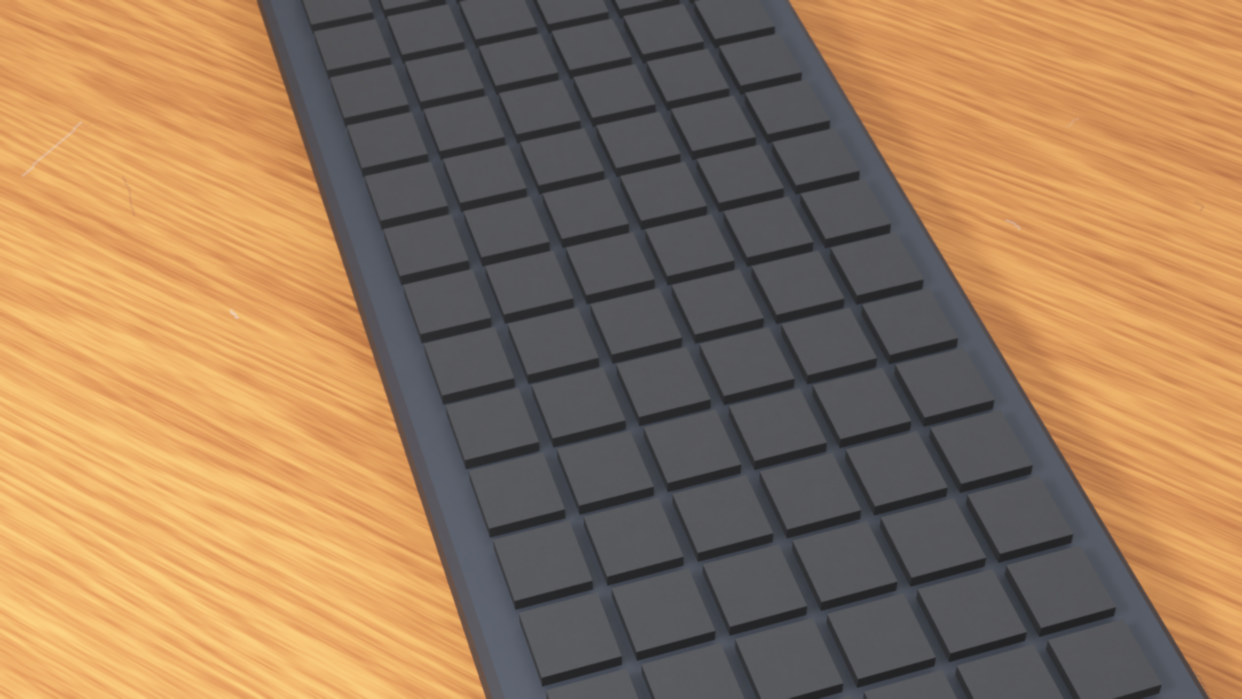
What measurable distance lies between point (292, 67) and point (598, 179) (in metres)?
0.088

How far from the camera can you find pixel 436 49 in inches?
21.35

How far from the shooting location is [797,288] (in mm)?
482

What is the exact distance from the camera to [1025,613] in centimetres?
42.5

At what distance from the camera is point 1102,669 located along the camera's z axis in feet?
1.351

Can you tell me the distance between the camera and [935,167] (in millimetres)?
534

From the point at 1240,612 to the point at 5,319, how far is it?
0.282 m

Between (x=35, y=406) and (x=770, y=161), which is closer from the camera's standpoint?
(x=35, y=406)

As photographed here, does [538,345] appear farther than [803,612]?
Yes

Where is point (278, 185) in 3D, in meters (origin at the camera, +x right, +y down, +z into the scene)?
(-0.084, -0.040, 0.533)

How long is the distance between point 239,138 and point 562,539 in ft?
0.545

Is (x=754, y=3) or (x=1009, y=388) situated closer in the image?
(x=1009, y=388)

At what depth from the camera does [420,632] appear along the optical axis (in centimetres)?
44.1

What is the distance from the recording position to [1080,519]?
17.34 inches

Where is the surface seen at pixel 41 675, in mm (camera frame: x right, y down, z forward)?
(-116, 65, 434)

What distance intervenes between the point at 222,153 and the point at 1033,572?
23.3 centimetres

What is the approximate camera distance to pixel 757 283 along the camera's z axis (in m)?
0.486
